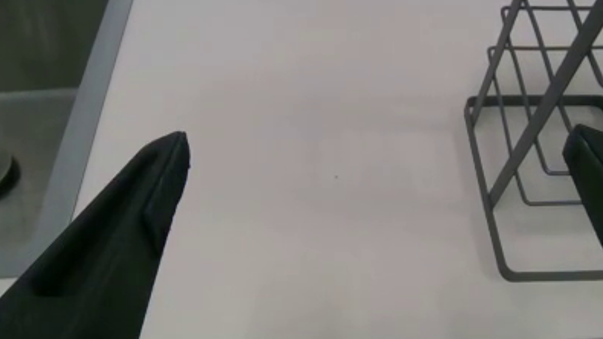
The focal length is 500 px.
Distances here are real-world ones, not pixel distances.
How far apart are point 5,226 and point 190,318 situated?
0.39 metres

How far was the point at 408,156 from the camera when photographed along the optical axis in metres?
0.38

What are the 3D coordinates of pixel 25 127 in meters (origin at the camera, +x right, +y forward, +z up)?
(-0.350, 0.668, 0.053)

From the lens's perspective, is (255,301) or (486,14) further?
(486,14)

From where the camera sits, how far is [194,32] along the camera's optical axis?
18.50 inches

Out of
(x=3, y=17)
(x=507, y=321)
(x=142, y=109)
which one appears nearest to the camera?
(x=507, y=321)

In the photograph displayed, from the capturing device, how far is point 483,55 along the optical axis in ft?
1.45

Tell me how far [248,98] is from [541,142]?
0.783ft

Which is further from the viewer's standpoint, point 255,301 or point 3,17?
point 3,17

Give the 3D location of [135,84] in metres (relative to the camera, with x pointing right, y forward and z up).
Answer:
(-0.138, 0.433, 0.071)

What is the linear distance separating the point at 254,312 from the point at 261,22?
28.0cm

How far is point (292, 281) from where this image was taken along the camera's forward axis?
325 mm

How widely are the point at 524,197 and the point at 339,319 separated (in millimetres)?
152

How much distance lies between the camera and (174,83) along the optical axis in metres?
0.43

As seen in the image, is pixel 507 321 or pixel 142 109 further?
pixel 142 109

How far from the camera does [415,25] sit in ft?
1.54

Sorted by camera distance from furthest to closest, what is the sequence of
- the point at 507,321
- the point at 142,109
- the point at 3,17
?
the point at 3,17 → the point at 142,109 → the point at 507,321

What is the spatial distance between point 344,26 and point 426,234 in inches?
8.92

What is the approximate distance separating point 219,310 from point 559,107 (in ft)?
1.02

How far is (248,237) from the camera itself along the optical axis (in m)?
0.34

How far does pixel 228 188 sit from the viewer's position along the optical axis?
0.37 metres

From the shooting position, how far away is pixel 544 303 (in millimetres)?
303

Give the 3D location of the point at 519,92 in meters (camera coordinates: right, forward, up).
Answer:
(0.187, 0.412, 0.066)
